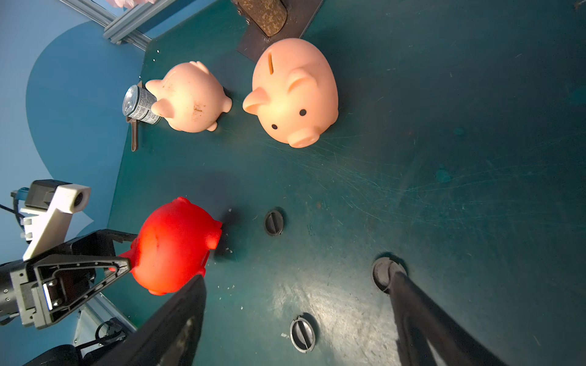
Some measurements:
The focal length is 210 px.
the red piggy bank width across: 10.4 centimetres.
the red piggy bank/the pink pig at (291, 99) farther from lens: The red piggy bank.
